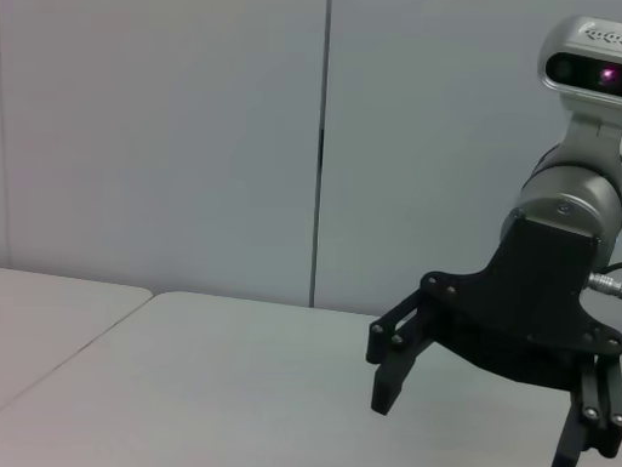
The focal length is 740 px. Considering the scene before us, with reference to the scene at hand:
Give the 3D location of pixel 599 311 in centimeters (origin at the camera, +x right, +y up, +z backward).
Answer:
(29.9, -8.1, -77.0)

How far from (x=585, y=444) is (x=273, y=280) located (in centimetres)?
54.1

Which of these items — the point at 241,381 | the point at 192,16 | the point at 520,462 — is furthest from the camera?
the point at 192,16

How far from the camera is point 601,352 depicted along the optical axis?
0.347 metres

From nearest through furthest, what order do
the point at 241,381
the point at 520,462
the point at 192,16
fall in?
1. the point at 520,462
2. the point at 241,381
3. the point at 192,16

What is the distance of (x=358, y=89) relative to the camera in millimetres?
774

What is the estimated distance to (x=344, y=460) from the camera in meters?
0.540

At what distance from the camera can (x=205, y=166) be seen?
0.834m

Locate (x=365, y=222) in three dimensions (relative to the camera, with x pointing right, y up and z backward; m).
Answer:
(0.060, 0.012, -0.806)

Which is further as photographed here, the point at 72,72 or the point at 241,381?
the point at 72,72

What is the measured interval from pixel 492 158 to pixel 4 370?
19.94 inches

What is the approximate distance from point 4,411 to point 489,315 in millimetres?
404

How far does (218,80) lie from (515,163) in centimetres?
32.8

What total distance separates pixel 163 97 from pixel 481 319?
1.840ft

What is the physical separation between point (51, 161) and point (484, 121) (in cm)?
49.8

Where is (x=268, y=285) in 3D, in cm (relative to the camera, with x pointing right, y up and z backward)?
(-4.9, -6.0, -85.2)

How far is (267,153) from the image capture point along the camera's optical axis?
0.814m

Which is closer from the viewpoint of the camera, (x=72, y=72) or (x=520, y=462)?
(x=520, y=462)

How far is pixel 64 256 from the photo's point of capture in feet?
2.958

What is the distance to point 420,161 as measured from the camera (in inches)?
30.59

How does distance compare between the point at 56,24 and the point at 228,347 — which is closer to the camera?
the point at 228,347

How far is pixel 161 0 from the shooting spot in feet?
2.628

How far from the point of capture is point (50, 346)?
705mm
